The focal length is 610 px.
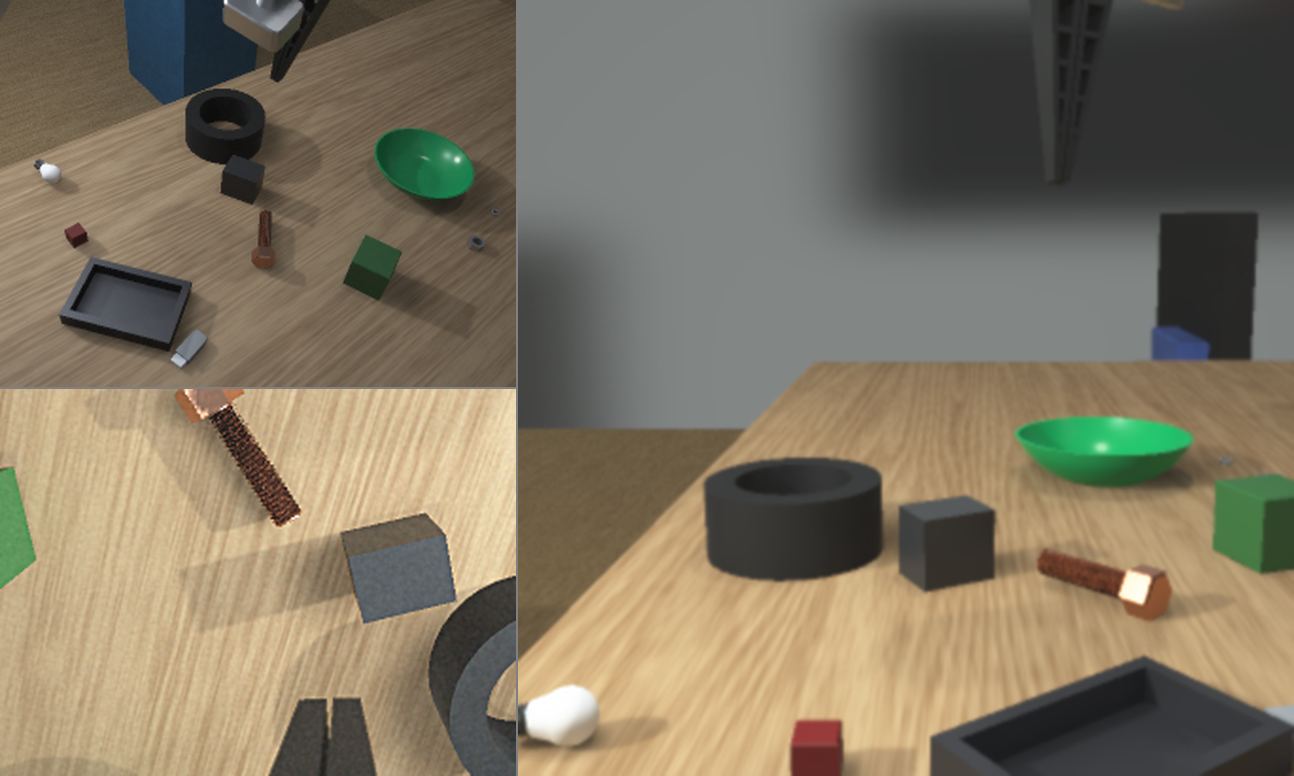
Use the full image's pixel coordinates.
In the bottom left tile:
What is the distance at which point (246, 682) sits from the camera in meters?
0.35

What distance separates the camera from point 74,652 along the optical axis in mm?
351

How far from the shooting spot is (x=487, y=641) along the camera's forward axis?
289mm

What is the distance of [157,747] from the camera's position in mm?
370
